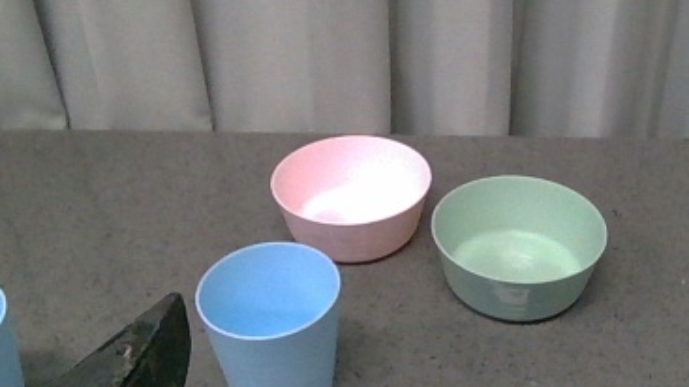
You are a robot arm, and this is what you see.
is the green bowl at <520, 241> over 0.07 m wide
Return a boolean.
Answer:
true
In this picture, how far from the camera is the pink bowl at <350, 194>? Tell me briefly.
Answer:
Its depth is about 0.609 m.
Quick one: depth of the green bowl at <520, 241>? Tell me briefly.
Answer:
It's 0.554 m away.
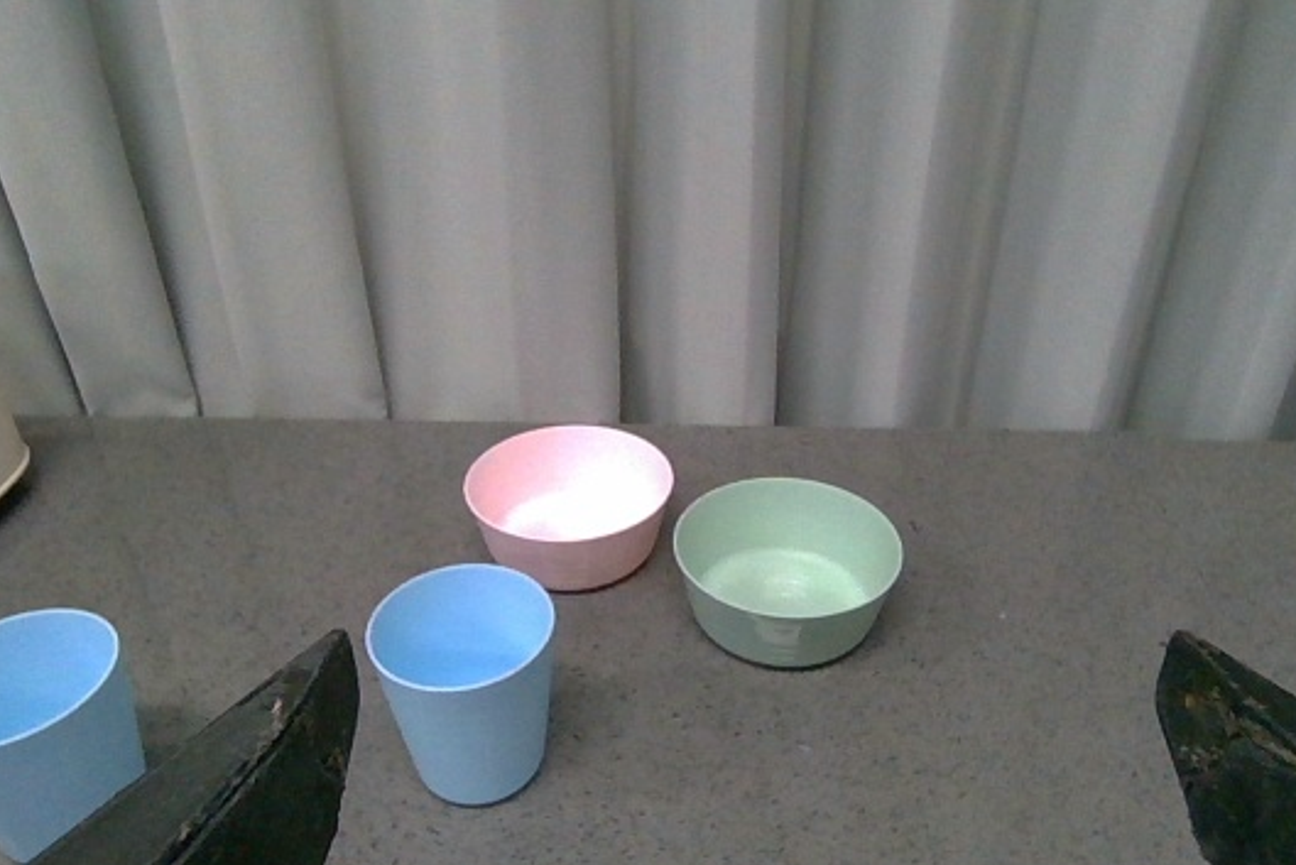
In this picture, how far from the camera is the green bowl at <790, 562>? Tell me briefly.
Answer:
Its depth is about 0.555 m.
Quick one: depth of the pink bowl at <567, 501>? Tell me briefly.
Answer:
It's 0.609 m away.
